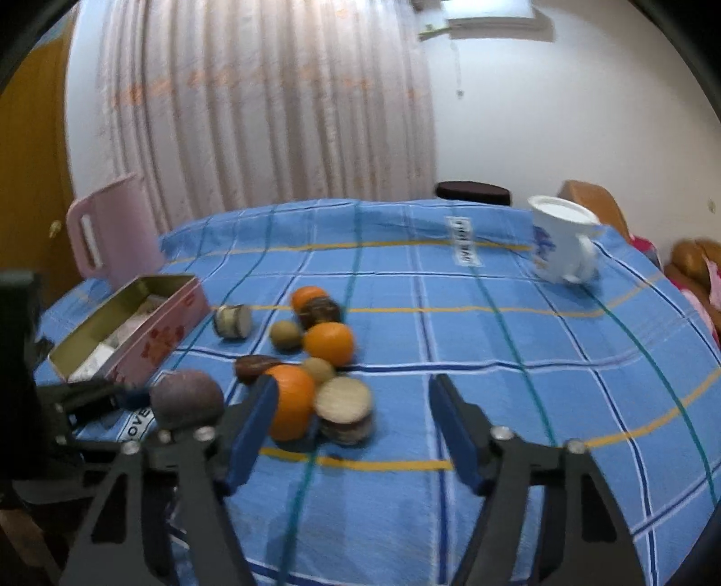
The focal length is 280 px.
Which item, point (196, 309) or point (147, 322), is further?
point (196, 309)

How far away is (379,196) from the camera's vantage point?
1925 millimetres

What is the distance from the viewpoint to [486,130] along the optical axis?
1854 mm

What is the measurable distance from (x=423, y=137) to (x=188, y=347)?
250.0cm

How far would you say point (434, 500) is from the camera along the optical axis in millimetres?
118

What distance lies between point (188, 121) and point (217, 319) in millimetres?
1143

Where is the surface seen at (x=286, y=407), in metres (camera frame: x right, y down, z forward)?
(-0.037, 0.055, 0.145)

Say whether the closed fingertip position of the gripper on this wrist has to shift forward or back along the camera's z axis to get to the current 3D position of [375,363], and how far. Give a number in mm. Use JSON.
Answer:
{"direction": "forward", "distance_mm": 85}

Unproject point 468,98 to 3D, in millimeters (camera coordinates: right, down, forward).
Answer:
(1038, -1877, 1758)

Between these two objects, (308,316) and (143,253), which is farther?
(143,253)

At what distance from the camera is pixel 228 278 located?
0.376 metres

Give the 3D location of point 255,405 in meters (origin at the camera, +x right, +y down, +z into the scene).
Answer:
(-0.034, 0.034, 0.089)

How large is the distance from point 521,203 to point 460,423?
2.663 m

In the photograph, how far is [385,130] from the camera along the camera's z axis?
5.758ft

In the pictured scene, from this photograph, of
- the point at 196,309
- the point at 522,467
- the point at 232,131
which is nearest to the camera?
the point at 522,467

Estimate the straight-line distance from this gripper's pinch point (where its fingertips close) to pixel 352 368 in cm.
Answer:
8.4

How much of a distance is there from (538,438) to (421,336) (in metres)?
0.131

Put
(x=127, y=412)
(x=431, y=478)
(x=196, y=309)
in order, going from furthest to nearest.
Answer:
(x=196, y=309) > (x=127, y=412) > (x=431, y=478)

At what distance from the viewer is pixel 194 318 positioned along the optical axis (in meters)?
0.287

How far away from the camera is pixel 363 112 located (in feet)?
4.953

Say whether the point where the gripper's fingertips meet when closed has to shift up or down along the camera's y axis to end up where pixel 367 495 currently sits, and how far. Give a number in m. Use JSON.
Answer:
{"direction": "down", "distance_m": 0.066}

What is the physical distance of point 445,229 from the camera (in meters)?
0.378

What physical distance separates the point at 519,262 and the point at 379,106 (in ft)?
6.235

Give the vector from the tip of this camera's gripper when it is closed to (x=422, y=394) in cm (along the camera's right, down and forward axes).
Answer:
(4.8, 2.4, 5.4)

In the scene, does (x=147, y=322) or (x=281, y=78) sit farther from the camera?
(x=281, y=78)

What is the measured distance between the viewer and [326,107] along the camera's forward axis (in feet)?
4.155

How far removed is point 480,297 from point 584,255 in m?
0.161
